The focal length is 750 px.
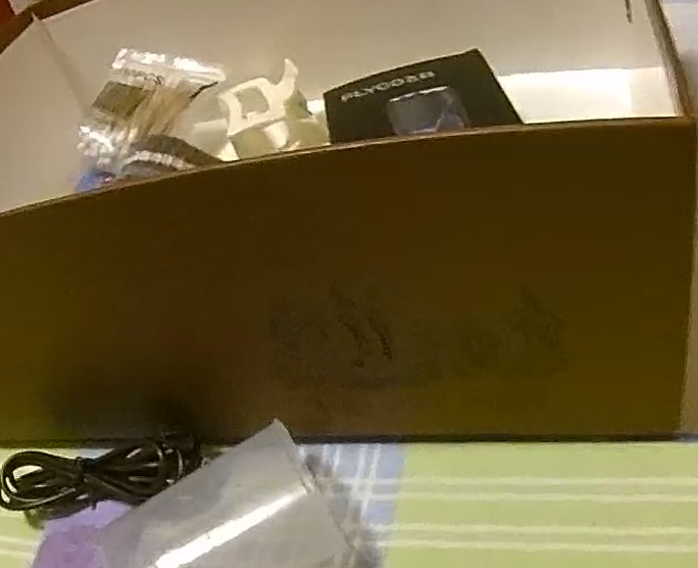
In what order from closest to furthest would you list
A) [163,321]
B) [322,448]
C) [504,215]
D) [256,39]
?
[504,215]
[163,321]
[322,448]
[256,39]

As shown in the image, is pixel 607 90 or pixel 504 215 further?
pixel 607 90

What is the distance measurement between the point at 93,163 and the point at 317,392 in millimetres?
220

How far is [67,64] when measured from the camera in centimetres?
45.3

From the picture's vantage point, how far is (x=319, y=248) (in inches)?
7.80

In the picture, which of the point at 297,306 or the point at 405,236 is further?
the point at 297,306

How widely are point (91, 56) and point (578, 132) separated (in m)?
0.37

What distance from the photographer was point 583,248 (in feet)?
0.59

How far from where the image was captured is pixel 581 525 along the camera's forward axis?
0.708 feet

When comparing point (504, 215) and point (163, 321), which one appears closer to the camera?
point (504, 215)

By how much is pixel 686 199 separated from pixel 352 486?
146 millimetres

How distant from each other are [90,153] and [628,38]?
0.940 feet

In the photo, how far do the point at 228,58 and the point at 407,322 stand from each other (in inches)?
11.00

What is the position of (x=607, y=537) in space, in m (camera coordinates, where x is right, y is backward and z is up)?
(0.078, -0.210, -0.074)

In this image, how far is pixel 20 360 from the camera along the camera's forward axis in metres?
0.26

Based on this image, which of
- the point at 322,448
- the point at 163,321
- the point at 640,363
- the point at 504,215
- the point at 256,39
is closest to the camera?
the point at 504,215

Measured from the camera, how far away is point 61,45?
0.44 metres

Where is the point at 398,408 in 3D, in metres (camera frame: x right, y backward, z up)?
(0.016, -0.243, -0.040)

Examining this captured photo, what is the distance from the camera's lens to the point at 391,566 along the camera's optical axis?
22.4 cm

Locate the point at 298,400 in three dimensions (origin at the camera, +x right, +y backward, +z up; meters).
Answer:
(-0.017, -0.249, -0.038)

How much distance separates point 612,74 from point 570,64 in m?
0.02

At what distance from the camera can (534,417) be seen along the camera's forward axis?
0.23 metres

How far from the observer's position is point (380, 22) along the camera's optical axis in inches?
15.82
